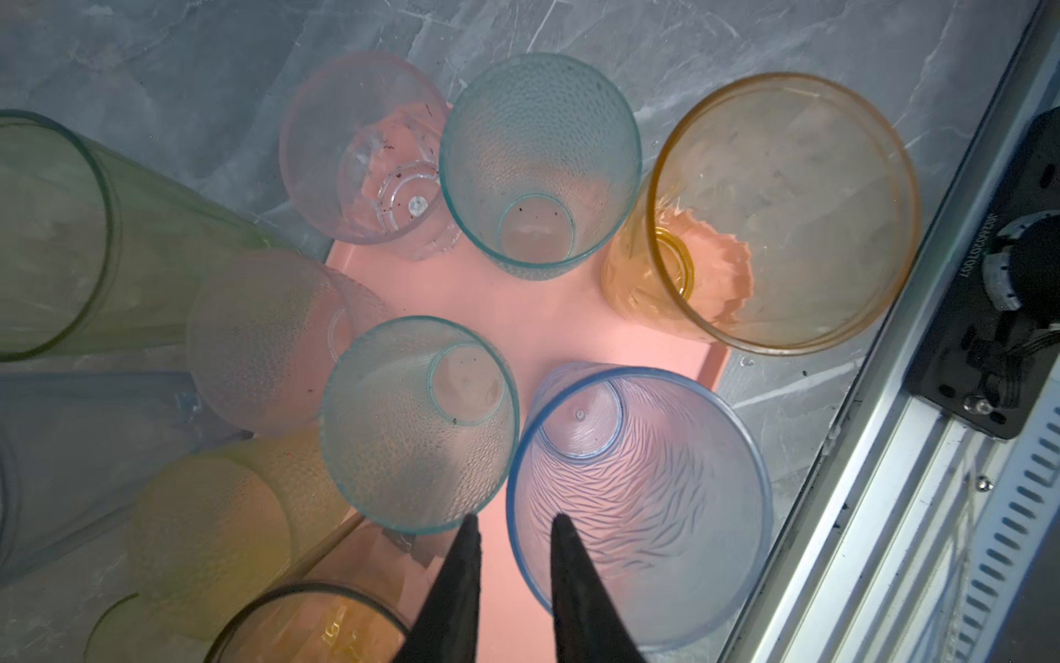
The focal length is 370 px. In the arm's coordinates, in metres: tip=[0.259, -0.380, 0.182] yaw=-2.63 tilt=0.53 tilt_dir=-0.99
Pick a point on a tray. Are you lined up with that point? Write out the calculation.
Tray: at (550, 323)
Going straight down, the gripper lands at: (522, 499)
Error right in the image ≈ 0.016 m
Error up in the image ≈ 0.061 m
Image right, in the arm's axes = (cos(yaw), sin(yaw)) = (cos(-2.63), sin(-2.63)) = (-0.872, -0.490)
Image up, in the arm's axes = (-sin(yaw), cos(yaw)) = (0.490, -0.872)
Move = error right × image right + error up × image up = 0.016 × (-0.872, -0.490) + 0.061 × (0.490, -0.872) = (0.016, -0.061) m
Goal = tip + move = (0.259, -0.380) + (0.016, -0.061) = (0.275, -0.441) m
Distance to move = √(0.016² + (-0.061)²) = 0.063 m
Lined up (within 0.02 m)? 0.063 ≥ 0.02, so no
